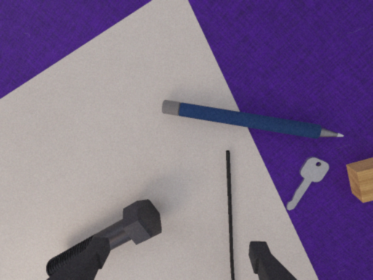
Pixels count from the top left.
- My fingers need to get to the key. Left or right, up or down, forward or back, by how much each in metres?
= 0.102 to the right, 0.032 up, 0.044 forward
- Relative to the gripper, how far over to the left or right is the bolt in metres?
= 0.037 to the left
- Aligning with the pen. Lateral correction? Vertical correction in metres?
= 0.048 to the right, 0.079 up
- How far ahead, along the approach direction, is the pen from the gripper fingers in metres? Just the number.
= 0.038
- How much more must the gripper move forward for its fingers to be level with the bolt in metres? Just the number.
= 0.026
